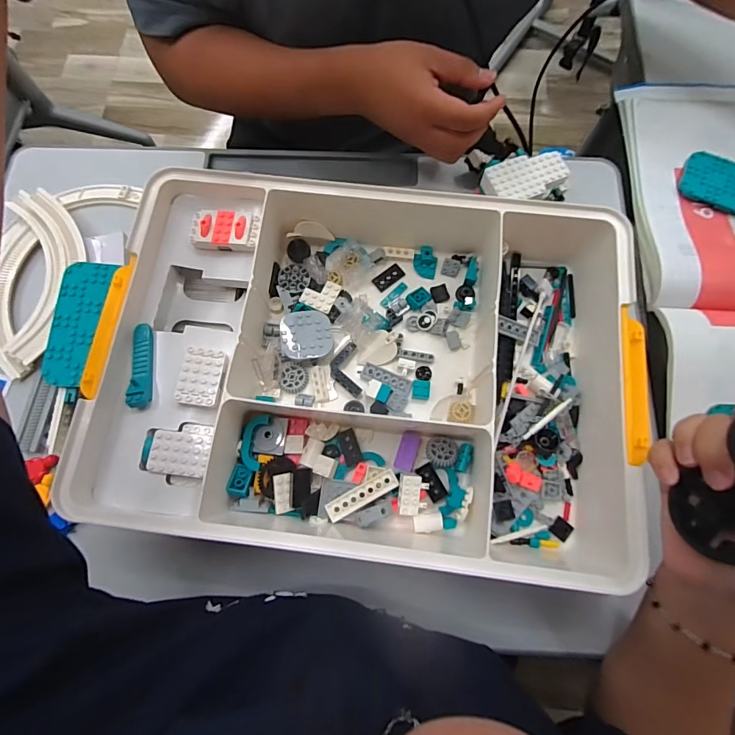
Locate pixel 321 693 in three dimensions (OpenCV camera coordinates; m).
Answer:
(-0.026, 0.187, 0.237)

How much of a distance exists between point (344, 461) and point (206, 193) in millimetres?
284

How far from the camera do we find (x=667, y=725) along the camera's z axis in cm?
29.7

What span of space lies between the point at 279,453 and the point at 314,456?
0.033 meters

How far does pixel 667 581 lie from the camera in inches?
10.85

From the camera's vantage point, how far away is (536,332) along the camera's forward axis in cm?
38.9

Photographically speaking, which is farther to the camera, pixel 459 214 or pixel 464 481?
pixel 459 214

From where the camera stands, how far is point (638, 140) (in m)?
0.458

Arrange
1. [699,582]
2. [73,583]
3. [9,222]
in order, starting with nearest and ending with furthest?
[73,583] → [699,582] → [9,222]

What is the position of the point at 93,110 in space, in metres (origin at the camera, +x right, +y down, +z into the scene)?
(-0.879, -0.825, 1.325)

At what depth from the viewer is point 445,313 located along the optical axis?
400 mm

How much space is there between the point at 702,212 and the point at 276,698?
56.9cm

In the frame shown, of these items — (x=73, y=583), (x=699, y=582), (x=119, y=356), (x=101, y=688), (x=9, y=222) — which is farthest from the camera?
(x=9, y=222)

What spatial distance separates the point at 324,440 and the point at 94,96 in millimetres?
1643

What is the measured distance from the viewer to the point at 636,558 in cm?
28.4

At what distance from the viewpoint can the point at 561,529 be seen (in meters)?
0.351

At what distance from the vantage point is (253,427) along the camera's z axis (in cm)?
36.1

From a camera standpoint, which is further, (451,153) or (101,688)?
(451,153)

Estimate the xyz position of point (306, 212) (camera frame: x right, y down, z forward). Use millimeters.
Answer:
(-62, -157, 419)

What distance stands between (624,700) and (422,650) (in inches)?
6.47

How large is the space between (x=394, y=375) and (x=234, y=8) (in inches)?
16.44

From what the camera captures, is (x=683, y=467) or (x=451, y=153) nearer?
(x=683, y=467)

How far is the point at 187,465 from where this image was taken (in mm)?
313
